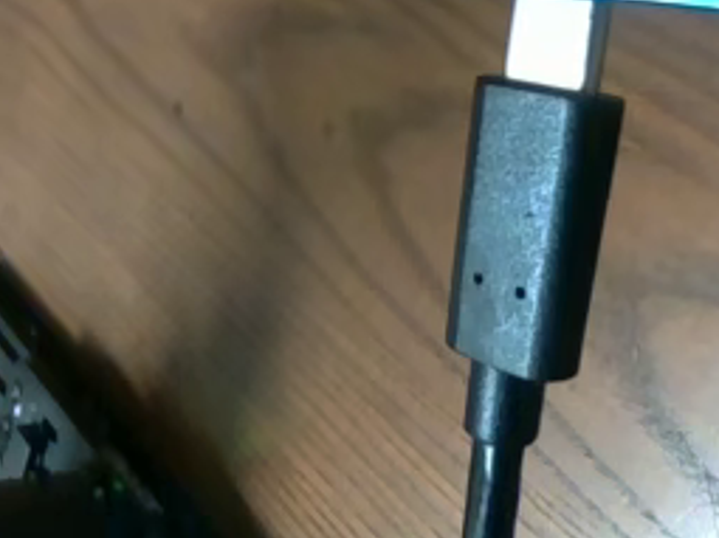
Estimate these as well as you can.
distance camera the spot at pixel (x=15, y=294)
49.7 cm

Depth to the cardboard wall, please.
Cardboard wall not found

So how far away from us is the spot at pixel (x=229, y=530) in this picture?
36.3 cm

